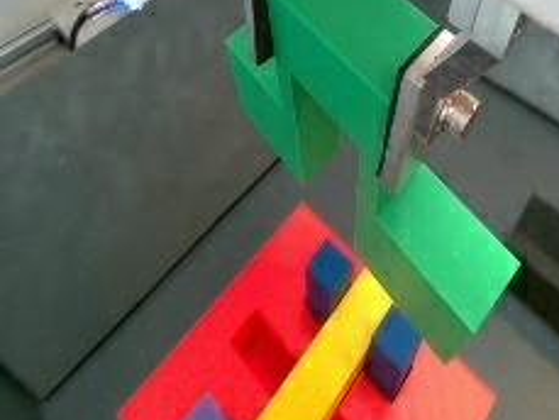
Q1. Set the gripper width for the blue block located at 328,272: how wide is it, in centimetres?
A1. My estimate is 3.5 cm.

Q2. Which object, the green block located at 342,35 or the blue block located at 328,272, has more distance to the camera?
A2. I think the blue block.

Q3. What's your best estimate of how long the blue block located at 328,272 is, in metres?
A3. close to 0.053 m

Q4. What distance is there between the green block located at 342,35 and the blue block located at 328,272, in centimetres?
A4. roughly 21.0 cm

